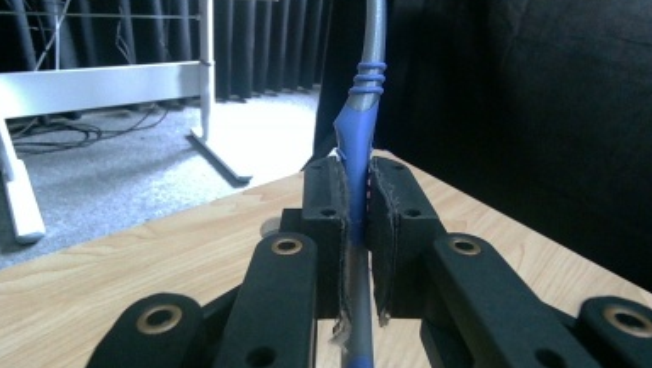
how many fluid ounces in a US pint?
16 fluid ounces
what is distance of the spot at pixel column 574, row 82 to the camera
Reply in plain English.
I'd estimate 40.9 inches.
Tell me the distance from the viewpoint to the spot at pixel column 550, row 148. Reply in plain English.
44.1 inches, roughly.
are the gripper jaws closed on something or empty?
They're closed on something, with a slim handle held between the pads.
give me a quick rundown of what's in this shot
A black two-jaw gripper holds a blue and grey handled item over a light wood surface, with a white metal frame, loose cables on grey carpet and dark curtains behind.
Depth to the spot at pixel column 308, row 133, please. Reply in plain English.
Close to 78.1 inches.
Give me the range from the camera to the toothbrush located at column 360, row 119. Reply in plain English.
Its depth is about 4.1 inches.
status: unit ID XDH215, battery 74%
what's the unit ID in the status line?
The unit ID is XDH215.
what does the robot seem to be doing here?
It looks like it's picking up or holding a blue and grey toothbrush over a wooden table.
